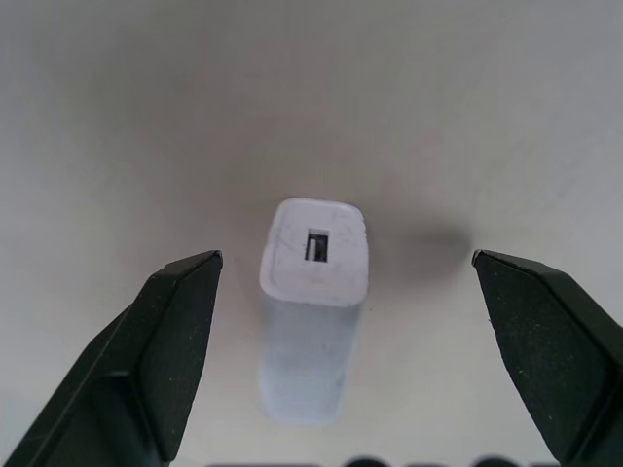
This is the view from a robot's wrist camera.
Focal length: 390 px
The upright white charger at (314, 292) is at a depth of 8 cm.
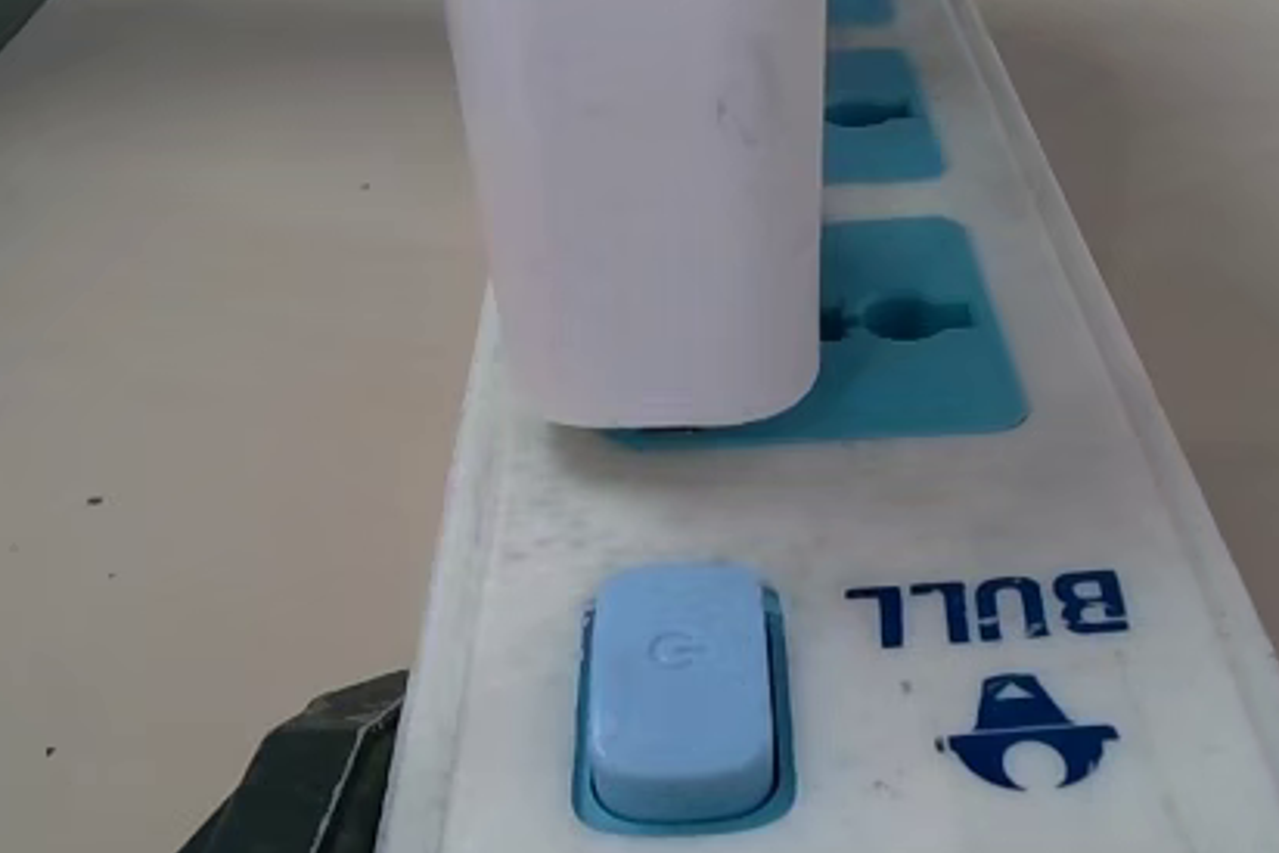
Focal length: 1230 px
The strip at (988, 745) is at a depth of 7 cm.
